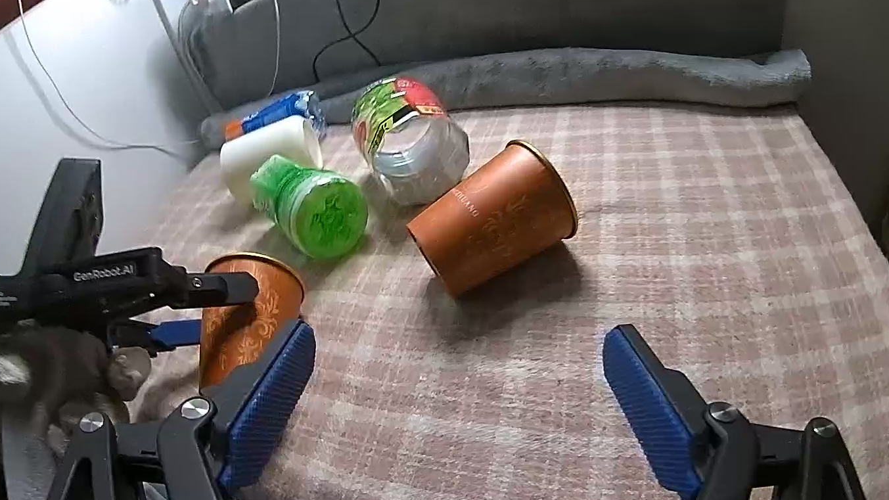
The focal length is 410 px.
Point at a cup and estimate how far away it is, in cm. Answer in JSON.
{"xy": [512, 207], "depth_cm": 21.7}
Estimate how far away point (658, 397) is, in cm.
7.7
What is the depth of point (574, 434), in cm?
16.6
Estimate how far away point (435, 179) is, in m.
0.32
